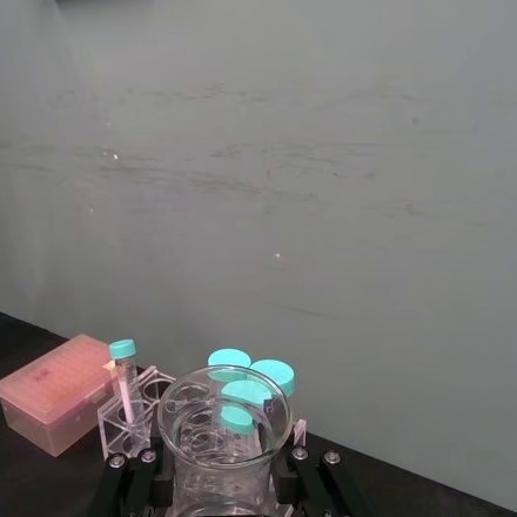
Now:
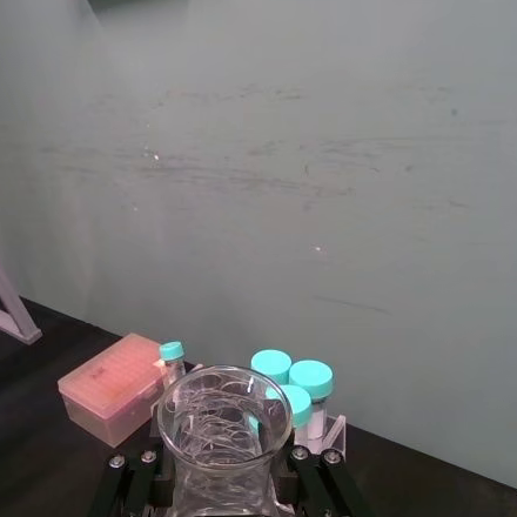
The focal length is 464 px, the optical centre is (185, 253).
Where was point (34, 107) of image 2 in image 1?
out of view
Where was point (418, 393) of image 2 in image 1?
[373, 404]
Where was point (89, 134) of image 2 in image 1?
[46, 130]
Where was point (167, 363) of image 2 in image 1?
[118, 363]
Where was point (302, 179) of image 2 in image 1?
[264, 183]
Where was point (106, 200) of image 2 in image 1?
[61, 200]
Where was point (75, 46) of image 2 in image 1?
[35, 37]
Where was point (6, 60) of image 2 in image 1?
out of view
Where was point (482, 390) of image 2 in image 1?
[435, 401]
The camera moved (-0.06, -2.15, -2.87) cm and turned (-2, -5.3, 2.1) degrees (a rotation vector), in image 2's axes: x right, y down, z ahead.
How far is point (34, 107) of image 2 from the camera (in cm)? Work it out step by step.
Match in image 1: out of view, so can't triangulate
Depth ≈ 106.2 cm
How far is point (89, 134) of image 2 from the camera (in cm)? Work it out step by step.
Match in image 1: (46, 130)
Lens distortion: small
With the camera's turn undone = (46, 130) rotated by (2, 5.3, -2.1) degrees = (86, 120)
Disparity in y = 120 − 134 = -14 px
Pixels from centre = 120 − 253 = -133 px
Depth = (focal length × move down − pixels from centre × move ahead) ÷ disparity = (464 × (-2.15) − (-133) × (-2.87)) ÷ (-14) = (-997.6 − 381.71) ÷ (-14) = -1379.31 ÷ (-14) = 98.5 cm
